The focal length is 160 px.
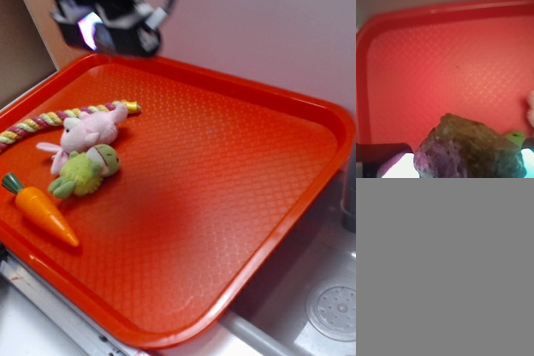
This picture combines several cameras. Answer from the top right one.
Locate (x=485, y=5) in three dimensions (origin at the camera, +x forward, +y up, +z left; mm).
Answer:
(193, 106, -50)

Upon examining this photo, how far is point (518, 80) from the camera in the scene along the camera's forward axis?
0.186 metres

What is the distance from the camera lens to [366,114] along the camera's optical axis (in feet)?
0.729

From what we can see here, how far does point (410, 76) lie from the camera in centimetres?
21.4

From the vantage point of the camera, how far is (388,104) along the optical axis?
0.716 feet

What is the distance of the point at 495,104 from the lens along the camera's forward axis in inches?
7.46

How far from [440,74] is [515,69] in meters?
0.096

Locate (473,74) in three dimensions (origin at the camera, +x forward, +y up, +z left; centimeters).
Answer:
(19.7, 1.8, -3.6)

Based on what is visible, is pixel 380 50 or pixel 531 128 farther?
pixel 380 50

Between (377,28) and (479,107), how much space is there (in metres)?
0.176

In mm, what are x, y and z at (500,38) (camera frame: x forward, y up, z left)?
(192, 64, -69)

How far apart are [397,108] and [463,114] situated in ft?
0.292

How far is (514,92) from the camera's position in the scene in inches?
7.31

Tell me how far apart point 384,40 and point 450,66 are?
0.101 meters

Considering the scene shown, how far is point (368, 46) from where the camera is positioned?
0.228 m

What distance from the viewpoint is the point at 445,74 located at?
20.4 centimetres

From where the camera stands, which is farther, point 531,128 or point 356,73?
point 356,73

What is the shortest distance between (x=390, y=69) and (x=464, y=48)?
4.08 inches

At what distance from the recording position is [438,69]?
20.6cm

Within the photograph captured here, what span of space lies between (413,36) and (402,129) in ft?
0.408
